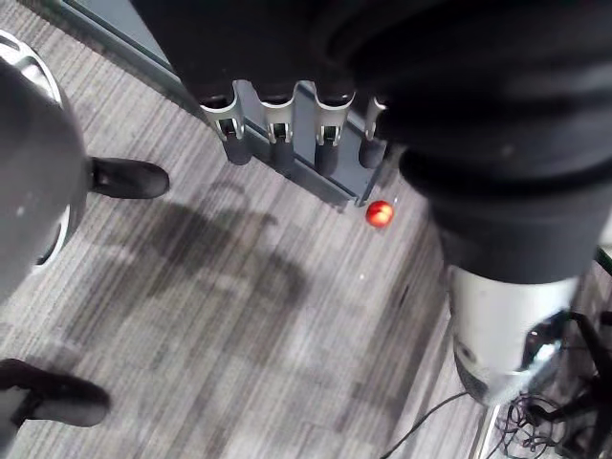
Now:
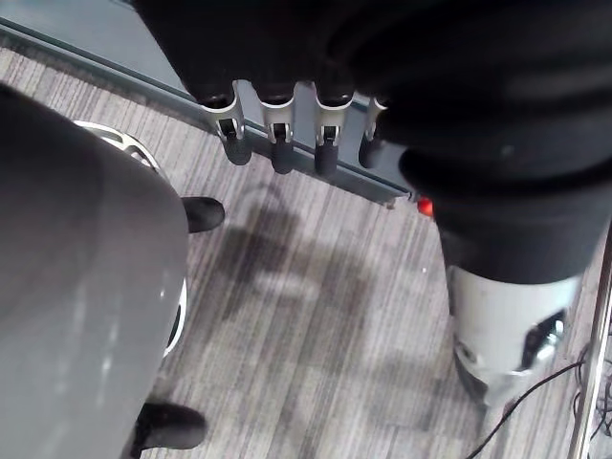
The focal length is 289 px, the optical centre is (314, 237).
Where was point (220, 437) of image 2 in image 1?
[124, 418]
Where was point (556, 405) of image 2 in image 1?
[463, 421]
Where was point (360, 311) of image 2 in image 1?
[295, 307]
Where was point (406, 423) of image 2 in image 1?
[322, 422]
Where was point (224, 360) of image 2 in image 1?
[141, 338]
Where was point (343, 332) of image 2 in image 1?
[274, 325]
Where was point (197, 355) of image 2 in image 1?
[112, 328]
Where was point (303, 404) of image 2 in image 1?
[220, 394]
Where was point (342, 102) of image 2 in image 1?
on the gripper
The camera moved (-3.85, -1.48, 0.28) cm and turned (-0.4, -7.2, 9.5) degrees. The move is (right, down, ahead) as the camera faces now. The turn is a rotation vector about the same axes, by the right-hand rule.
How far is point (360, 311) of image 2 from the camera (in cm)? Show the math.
In image 1: (295, 307)
Lens distortion: small
With the camera's turn undone = (295, 307) rotated by (0.4, 7.2, -9.5) degrees = (343, 304)
Disparity in x = 343 - 360 = -17 px
Pixels from centre = 343 - 314 = 29 px
Depth = (focal length · move right - pixels from centre · move ahead) / disparity = (289 · (-3.85) - 29 · 0.28) / (-17) = (-1112.65 - 8.12) / (-17) = -1120.77 / (-17) = 65.9 cm
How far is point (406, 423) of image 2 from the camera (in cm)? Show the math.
In image 1: (322, 422)
Lens distortion: small
With the camera's turn undone = (322, 422) rotated by (0.4, 7.2, -9.5) degrees = (389, 416)
Disparity in x = 389 - 406 = -17 px
Pixels from centre = 389 - 314 = 75 px
Depth = (focal length · move right - pixels from centre · move ahead) / disparity = (289 · (-3.85) - 75 · 0.28) / (-17) = (-1112.65 - 21) / (-17) = -1133.65 / (-17) = 66.7 cm
